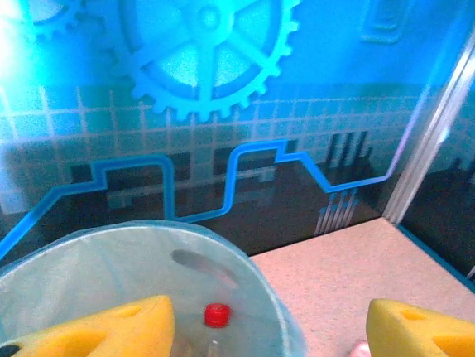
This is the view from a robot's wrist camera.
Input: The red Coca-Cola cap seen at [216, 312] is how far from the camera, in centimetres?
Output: 36.8 cm
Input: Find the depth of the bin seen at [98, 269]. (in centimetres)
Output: 35.0 cm
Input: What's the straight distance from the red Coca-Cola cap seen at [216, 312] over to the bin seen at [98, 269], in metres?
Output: 0.139 m
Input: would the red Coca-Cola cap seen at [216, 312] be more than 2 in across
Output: no
